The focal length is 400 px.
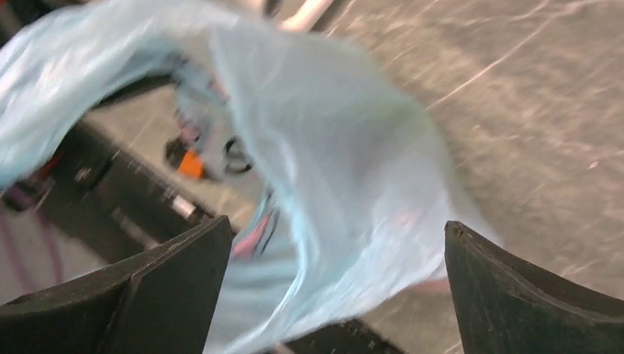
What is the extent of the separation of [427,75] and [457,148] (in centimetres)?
9.3

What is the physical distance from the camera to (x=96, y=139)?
541mm

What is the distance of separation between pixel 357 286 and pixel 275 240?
0.06 m

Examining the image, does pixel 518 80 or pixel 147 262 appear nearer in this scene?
pixel 147 262

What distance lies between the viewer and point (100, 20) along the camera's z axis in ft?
0.66

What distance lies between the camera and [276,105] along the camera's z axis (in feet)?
0.79

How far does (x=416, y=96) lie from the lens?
0.46 metres

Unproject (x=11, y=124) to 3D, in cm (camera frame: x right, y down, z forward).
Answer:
(-13.0, -2.3, 18.4)

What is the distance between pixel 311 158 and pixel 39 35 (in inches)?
6.04

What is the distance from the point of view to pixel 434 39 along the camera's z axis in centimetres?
46.1

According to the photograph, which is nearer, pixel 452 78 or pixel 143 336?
pixel 143 336

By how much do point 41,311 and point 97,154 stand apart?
525 millimetres

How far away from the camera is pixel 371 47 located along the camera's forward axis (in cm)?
47.8

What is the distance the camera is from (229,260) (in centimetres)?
26.6

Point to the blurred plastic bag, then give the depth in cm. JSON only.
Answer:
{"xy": [339, 170], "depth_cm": 28.1}

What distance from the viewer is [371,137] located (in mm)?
309

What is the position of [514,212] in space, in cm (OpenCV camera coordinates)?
(21.9, 3.9, 41.1)

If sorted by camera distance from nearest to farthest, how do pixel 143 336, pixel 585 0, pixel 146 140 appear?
pixel 143 336 → pixel 585 0 → pixel 146 140
